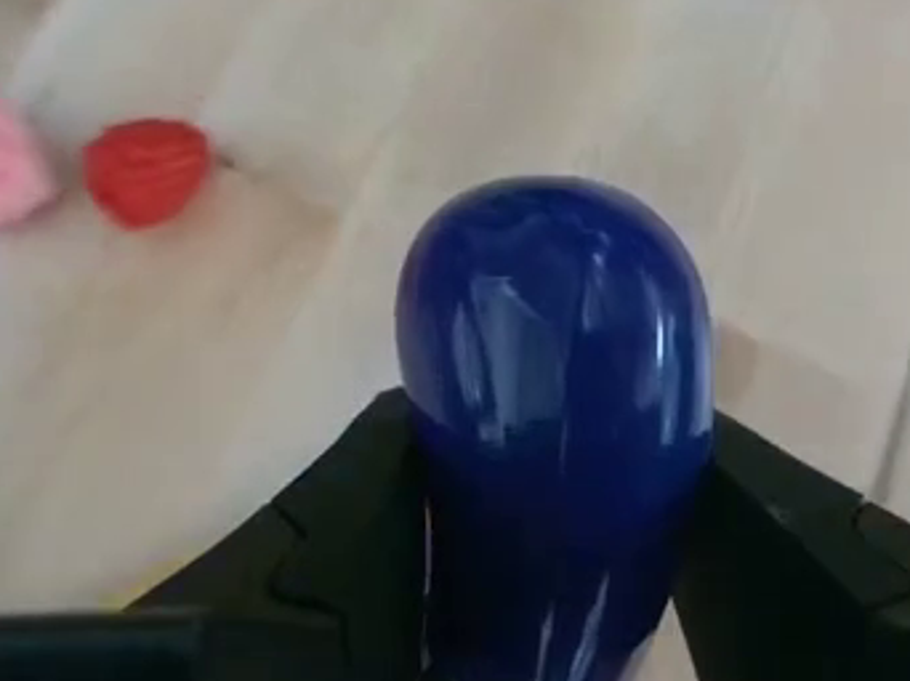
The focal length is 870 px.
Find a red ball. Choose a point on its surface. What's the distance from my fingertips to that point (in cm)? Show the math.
Where the fingertips would meet: at (557, 429), depth: about 10.9 cm
Red ball: at (147, 155), depth: about 18.3 cm
Forward = object depth - fingertip depth = 18.3 - 10.9 = 7.4 cm
Right of the fingertips: about -7.9 cm
Down from the fingertips: about -4.5 cm
Distance = sqrt(forward^2 + right^2 + down^2) = sqrt(7.4^2 + (-7.9)^2 + (-4.5)^2) = 11.7 cm
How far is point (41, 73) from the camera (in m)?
0.21
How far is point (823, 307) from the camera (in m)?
0.20
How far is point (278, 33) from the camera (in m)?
0.21
